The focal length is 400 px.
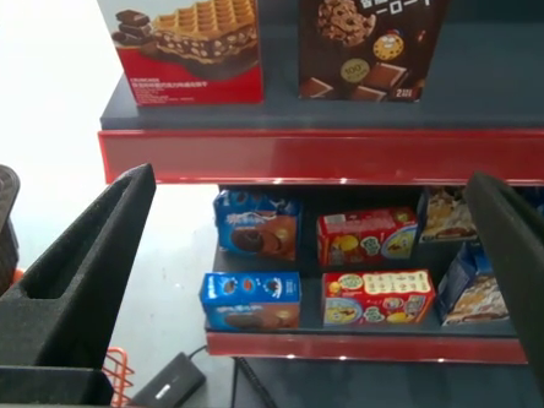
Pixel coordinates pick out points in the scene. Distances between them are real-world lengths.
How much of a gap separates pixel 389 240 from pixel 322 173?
0.353 metres

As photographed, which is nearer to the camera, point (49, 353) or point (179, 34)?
point (49, 353)

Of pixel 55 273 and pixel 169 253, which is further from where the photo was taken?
pixel 169 253

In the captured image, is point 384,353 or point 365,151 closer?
point 365,151

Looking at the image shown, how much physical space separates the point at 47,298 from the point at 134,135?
0.669 ft

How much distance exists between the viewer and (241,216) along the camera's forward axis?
1.972 ft

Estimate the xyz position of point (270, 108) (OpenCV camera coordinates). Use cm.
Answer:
(-0.1, -6.5, 27.2)

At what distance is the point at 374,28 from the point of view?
9.09 inches

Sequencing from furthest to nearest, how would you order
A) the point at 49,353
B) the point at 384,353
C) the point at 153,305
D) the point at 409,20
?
1. the point at 153,305
2. the point at 384,353
3. the point at 409,20
4. the point at 49,353

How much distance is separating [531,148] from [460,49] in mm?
103

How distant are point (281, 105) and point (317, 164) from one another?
0.047 meters

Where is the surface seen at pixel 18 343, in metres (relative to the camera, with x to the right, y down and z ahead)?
(-0.045, 0.025, 0.071)

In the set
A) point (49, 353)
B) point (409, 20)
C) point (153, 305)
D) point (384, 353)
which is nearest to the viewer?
point (49, 353)

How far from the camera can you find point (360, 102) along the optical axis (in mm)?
273

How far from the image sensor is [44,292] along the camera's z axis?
84mm

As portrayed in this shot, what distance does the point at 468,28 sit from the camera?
0.338m

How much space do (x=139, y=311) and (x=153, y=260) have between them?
0.170m

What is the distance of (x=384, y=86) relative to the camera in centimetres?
26.3

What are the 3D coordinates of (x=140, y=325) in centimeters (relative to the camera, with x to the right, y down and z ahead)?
(-37.0, 34.1, 112.5)

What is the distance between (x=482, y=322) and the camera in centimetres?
54.4

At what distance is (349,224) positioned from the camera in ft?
1.904

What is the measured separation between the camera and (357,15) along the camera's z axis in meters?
0.226

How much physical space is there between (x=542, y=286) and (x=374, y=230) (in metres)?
0.496
